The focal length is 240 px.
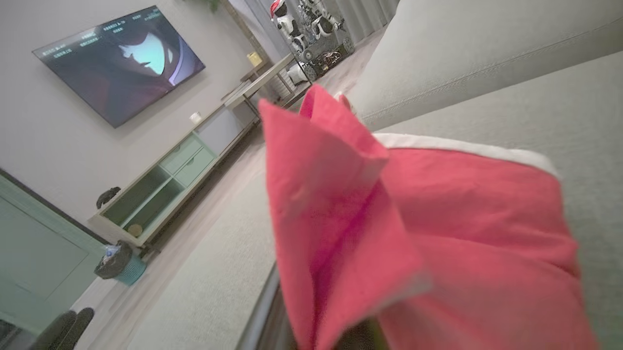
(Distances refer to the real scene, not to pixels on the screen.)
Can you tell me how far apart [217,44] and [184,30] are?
14.84 inches

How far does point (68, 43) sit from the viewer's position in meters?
1.79

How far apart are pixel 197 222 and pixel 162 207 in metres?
0.44

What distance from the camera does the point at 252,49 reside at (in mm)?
3195

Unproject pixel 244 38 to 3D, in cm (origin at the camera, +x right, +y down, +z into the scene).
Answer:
(-89.4, -206.1, 312.3)

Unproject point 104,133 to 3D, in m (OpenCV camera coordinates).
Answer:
(-1.725, -0.509, 1.948)

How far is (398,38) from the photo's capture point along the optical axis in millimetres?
723

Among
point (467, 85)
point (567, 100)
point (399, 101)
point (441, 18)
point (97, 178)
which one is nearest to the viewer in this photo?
point (567, 100)

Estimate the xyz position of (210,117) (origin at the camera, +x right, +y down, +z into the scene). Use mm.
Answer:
(-982, -742, 2314)

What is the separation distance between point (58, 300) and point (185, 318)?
9.300 ft

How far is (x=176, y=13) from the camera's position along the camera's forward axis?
2.51 m

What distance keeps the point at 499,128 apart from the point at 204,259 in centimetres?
44.8

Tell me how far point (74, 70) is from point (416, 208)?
274.0 centimetres

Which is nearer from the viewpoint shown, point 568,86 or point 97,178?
point 568,86

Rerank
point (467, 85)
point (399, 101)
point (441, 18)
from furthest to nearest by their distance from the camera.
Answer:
point (441, 18)
point (399, 101)
point (467, 85)

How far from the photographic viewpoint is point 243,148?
106.07 inches

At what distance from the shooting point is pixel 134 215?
6.003 ft

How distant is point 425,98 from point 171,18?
310.8 cm

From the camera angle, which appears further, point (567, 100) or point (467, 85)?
point (467, 85)

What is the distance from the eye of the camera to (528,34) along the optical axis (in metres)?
0.37

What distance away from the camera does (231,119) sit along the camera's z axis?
2.49m

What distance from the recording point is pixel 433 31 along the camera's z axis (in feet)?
1.85

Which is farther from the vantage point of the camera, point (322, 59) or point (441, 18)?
point (322, 59)
